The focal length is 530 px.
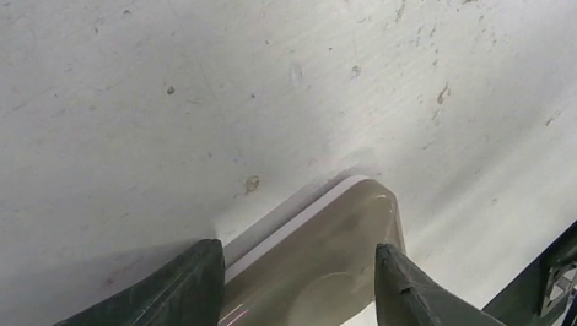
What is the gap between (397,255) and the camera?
0.13m

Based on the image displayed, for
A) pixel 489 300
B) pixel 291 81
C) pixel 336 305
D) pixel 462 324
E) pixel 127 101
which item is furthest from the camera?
pixel 489 300

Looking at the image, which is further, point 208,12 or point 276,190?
point 276,190

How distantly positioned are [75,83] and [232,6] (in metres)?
0.04

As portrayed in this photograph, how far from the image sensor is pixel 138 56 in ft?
0.37

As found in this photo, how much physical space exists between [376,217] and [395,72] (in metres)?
0.04

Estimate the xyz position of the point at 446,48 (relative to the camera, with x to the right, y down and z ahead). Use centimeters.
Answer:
(5.1, -3.7, 17.1)

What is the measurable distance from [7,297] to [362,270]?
98 mm

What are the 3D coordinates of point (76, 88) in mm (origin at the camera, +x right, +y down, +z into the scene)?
(-42, -15, 109)

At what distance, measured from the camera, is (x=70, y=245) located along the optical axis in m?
0.12

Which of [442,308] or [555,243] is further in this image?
[555,243]

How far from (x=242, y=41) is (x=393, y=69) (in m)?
0.06

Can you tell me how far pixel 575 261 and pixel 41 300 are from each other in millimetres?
343

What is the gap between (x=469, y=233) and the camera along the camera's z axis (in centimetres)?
24.8

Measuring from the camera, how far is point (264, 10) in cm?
12.6

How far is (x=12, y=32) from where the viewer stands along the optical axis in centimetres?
9.7

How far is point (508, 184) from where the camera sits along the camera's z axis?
0.25m

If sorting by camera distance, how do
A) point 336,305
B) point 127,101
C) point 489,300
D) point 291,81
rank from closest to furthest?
1. point 127,101
2. point 291,81
3. point 336,305
4. point 489,300

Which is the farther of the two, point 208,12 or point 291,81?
point 291,81

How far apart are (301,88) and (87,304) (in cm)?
7.8

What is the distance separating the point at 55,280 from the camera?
0.414ft

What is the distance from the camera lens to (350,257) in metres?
0.16

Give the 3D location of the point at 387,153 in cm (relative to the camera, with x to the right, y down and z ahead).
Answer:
(3.4, -0.3, 18.0)
